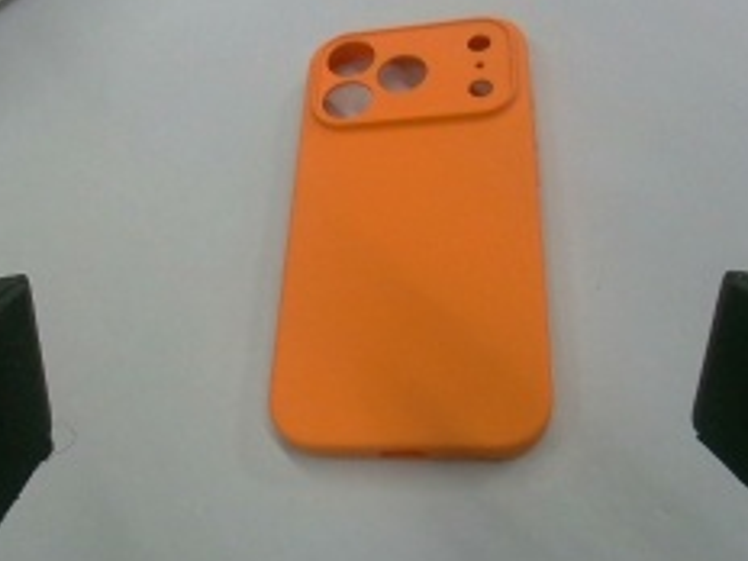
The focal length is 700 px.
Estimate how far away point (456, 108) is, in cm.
22.1
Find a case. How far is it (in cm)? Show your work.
Position in the image: (414, 253)
Edges: (288, 238), (543, 238)
Size in the image = 543 - 288 = 255 px
Physical size: about 7.5 cm
Distance from the camera = focal length * physical size / size in the image = 700 * 7.5 / 255 = 20.6 cm
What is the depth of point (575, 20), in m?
0.245
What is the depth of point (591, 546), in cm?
16.7
